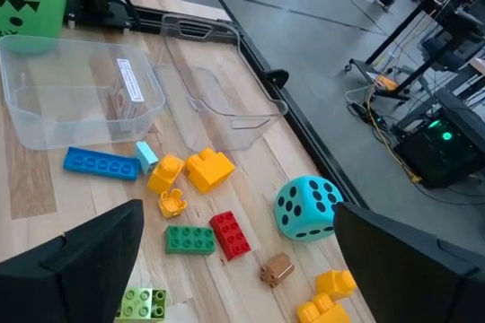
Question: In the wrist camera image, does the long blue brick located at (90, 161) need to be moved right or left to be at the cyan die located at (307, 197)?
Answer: right

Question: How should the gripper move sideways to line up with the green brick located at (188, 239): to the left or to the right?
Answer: left

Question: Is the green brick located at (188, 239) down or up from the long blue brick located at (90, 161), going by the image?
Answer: down

